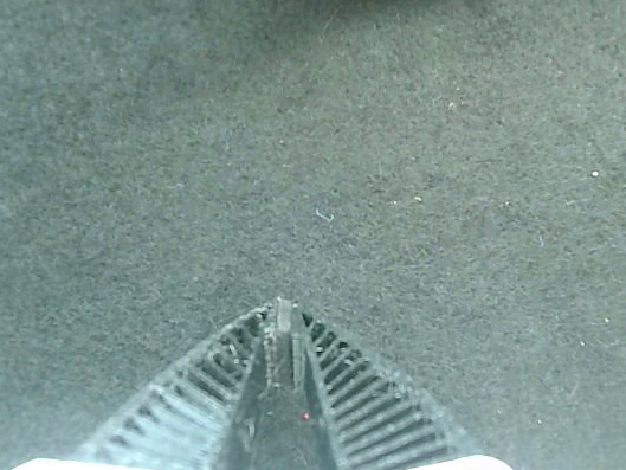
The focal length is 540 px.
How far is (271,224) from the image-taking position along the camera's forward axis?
6.90 inches

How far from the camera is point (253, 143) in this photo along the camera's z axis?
17.7 centimetres

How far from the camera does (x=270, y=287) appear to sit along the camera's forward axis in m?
0.170

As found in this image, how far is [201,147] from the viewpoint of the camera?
17.7cm

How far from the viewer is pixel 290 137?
17.7 cm

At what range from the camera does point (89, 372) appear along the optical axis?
17.6cm

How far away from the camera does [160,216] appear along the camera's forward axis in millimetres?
177

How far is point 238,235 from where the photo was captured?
0.576 feet

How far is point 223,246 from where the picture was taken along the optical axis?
0.175m
